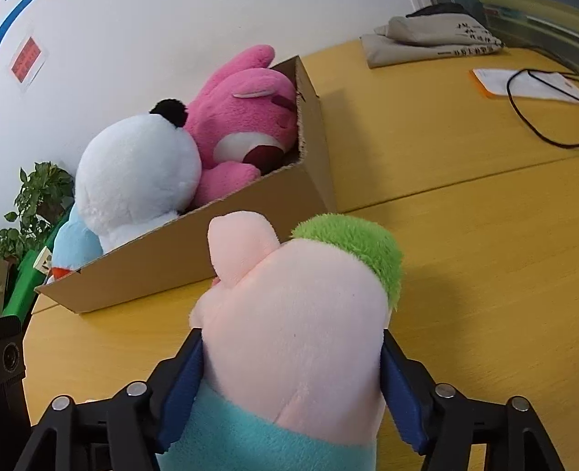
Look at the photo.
closer: the folded grey bag near (x=430, y=37) or the white plush near (x=137, y=171):
white plush
viewer distance to the yellow table near (x=499, y=263) (cm):
15.1
the box near (x=182, y=261) depth from viewpoint (cm):
23.6
